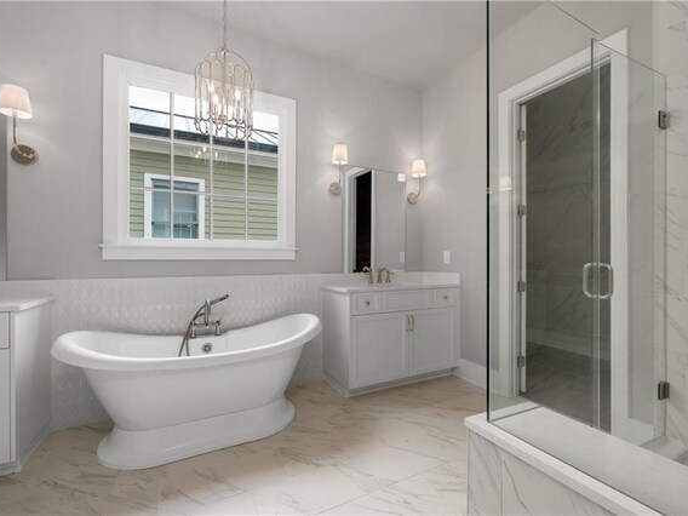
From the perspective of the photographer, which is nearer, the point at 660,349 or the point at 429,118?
the point at 660,349

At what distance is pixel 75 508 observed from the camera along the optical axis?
1.51m

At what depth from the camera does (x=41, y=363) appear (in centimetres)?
210

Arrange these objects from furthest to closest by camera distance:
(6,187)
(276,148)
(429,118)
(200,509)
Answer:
(429,118)
(276,148)
(6,187)
(200,509)

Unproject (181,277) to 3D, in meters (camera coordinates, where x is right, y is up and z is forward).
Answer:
(-1.19, -0.15, 2.58)

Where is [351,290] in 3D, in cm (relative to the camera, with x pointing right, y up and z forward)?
(6, -24, 268)

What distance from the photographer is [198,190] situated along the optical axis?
9.09 ft

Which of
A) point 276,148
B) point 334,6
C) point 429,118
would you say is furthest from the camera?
point 429,118

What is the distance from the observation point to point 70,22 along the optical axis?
2.28 metres

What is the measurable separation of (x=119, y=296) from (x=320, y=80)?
2367mm

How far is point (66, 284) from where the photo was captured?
226 centimetres

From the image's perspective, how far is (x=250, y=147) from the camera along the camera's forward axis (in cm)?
295

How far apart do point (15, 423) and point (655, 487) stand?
2.53m

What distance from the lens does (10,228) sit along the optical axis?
6.99ft

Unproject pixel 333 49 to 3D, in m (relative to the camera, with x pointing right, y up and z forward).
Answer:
(-0.09, 1.80, 3.02)

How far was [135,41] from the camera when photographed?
2.45m

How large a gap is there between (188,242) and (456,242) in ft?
7.48

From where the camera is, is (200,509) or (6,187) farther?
(6,187)

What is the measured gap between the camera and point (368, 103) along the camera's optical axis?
336 cm

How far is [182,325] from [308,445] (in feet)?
4.16

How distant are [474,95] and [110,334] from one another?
3.33 m

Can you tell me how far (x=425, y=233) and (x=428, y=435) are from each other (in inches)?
79.7

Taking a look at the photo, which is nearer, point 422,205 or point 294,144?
point 294,144
